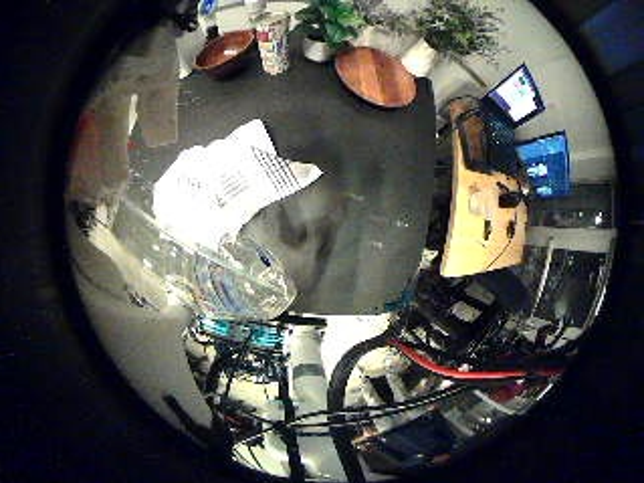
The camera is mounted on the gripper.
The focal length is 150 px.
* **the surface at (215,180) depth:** 24 centimetres.
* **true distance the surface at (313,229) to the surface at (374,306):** 28 centimetres.
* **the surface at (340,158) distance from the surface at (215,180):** 28 centimetres.
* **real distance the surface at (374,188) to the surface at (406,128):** 23 centimetres.
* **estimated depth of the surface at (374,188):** 34 centimetres.
